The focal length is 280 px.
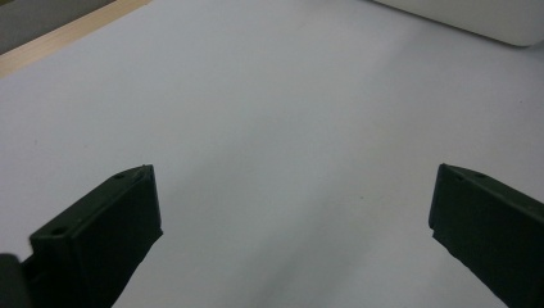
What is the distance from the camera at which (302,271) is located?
163 mm

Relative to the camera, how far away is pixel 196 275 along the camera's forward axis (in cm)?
16.6

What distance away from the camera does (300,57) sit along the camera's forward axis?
0.905 ft

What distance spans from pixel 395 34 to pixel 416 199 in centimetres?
18.9

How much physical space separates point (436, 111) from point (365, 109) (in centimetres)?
5.7

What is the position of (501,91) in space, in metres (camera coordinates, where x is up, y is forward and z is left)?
(0.052, 0.231, -0.192)

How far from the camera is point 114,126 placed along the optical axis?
0.782 ft

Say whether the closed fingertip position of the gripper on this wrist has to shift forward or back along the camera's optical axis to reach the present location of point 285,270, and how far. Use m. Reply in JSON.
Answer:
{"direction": "forward", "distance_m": 0.051}

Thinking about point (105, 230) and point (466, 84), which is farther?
point (466, 84)

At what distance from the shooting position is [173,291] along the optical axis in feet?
0.529

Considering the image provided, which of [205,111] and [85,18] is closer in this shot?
[205,111]

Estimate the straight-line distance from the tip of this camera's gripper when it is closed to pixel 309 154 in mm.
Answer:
98

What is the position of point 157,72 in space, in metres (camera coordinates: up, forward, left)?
(0.082, 0.277, 0.115)

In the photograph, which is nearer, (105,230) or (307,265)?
(105,230)

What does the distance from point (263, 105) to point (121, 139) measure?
4.80 inches

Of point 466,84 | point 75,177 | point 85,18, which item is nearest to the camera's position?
point 75,177

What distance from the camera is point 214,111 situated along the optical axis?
0.242 metres

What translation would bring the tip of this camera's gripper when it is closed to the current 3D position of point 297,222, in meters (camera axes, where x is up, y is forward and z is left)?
(-0.037, 0.067, -0.007)

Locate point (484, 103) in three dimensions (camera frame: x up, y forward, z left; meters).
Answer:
(0.042, 0.225, -0.173)

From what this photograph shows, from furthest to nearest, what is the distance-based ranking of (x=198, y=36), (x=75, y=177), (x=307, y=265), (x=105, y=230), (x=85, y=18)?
(x=85, y=18) > (x=198, y=36) > (x=75, y=177) > (x=307, y=265) > (x=105, y=230)

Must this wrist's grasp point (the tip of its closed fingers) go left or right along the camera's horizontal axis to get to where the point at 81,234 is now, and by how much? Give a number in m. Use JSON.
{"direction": "left", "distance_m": 0.049}

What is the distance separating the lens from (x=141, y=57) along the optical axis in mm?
293

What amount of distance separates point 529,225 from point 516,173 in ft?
0.543

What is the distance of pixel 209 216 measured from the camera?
0.613 feet

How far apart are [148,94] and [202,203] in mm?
131

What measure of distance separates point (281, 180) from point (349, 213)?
0.051m

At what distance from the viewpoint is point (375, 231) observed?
17.3 cm
